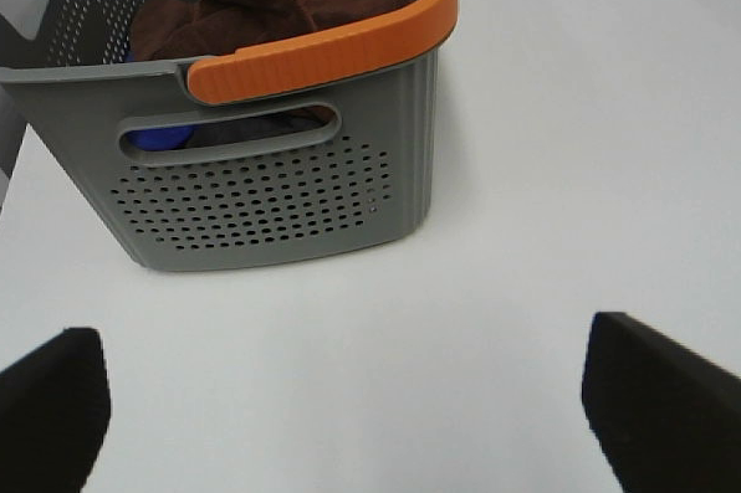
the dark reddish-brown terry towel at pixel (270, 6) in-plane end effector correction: Left by 5.1 cm and up by 4.4 cm
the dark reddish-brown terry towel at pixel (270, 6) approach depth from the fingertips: 42.4 cm
